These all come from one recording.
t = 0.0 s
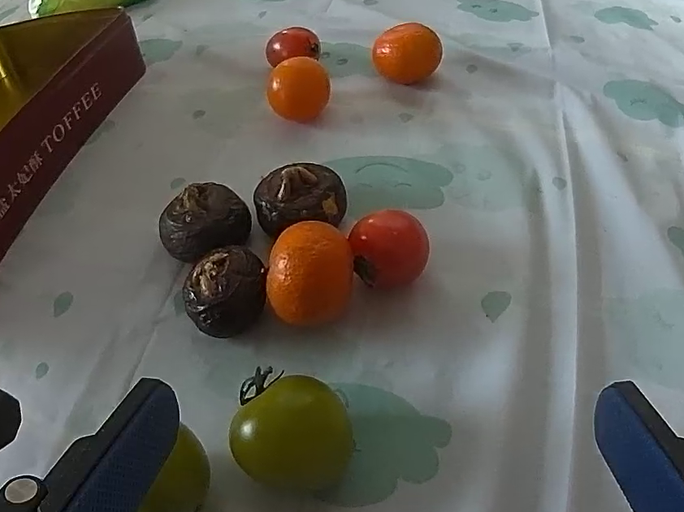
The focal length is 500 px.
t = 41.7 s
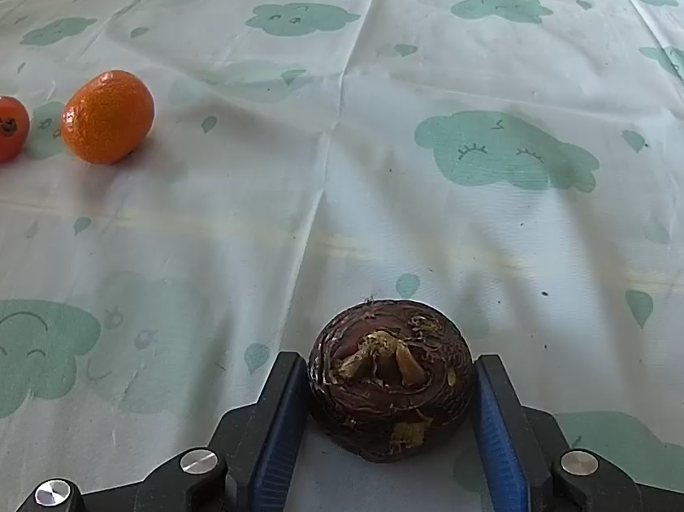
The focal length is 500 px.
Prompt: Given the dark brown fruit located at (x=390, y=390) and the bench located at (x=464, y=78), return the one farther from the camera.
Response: Between the dark brown fruit located at (x=390, y=390) and the bench located at (x=464, y=78), the greater distance from the camera belongs to the bench.

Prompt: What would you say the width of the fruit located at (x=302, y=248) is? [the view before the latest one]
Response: From the image, the width of the fruit located at (x=302, y=248) is estimated at 2.9 centimeters.

